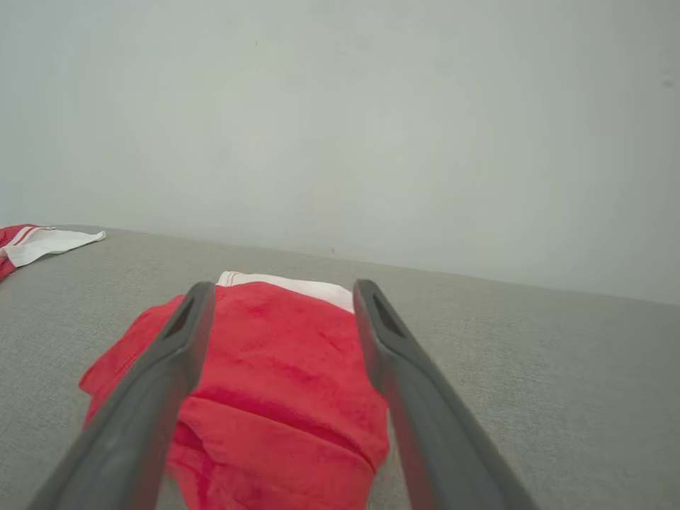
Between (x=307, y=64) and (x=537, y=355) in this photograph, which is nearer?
(x=537, y=355)

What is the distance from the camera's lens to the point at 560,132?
48.5cm

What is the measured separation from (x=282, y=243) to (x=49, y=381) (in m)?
0.471

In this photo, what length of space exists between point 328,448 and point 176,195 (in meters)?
0.653

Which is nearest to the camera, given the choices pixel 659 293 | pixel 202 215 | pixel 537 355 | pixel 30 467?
pixel 30 467

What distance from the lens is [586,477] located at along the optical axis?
204mm

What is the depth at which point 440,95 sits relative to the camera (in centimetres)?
49.6

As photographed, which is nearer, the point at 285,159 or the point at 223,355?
the point at 223,355

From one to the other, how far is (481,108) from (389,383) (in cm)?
50.3

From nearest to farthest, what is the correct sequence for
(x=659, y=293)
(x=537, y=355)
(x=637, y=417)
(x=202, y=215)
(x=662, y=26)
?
(x=637, y=417)
(x=537, y=355)
(x=662, y=26)
(x=659, y=293)
(x=202, y=215)

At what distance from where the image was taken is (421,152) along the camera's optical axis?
53.7 cm

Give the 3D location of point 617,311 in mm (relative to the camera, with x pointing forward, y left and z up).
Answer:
(362, -265, -54)

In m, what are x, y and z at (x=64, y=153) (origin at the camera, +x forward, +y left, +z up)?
(0.711, 0.635, 0.236)

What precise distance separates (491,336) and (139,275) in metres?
0.355

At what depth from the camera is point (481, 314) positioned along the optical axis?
338 mm

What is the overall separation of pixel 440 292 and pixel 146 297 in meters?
0.296

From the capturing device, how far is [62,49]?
596 mm

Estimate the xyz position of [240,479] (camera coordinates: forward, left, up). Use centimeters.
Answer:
(14.7, 4.4, -9.9)

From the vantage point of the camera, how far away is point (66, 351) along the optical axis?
0.252 meters

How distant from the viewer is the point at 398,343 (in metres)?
0.086

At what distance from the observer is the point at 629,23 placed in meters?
0.417

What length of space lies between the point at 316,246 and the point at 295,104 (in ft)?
0.826
